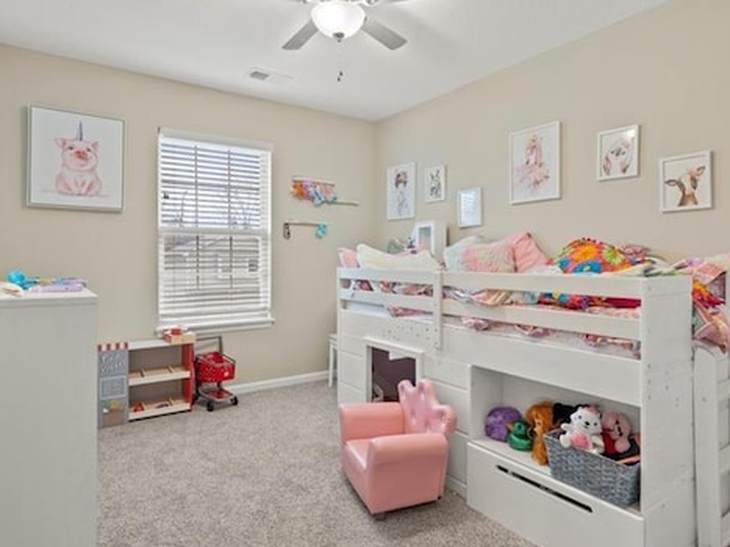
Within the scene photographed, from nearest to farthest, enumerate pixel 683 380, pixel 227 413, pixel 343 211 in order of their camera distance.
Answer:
1. pixel 683 380
2. pixel 227 413
3. pixel 343 211

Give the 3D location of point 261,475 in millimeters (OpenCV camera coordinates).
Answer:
(-529, 1047, 2516)

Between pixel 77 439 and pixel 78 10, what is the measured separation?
2.52m

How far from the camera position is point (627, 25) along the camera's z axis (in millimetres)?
2597

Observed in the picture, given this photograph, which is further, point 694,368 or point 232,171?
point 232,171

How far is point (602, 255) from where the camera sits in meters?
2.26

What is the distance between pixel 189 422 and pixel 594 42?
11.9ft

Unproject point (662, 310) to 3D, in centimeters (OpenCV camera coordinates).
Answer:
(101, 12, 156)

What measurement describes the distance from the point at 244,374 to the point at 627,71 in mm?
3572

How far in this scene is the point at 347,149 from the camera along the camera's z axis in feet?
15.1

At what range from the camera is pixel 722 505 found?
189cm

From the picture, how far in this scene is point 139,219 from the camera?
12.0ft

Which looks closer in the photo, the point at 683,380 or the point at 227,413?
the point at 683,380

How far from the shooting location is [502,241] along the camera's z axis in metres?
3.22

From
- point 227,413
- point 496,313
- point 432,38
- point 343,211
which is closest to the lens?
point 496,313

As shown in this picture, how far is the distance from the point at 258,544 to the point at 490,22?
9.47 feet

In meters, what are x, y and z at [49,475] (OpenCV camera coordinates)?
(-0.79, 0.51, 1.25)

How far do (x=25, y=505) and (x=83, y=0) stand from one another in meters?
2.54

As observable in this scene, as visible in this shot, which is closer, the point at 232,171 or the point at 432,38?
the point at 432,38

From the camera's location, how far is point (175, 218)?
3799mm

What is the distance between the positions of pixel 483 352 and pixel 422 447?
491 millimetres

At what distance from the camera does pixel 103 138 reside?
136 inches

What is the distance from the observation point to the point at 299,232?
436 centimetres
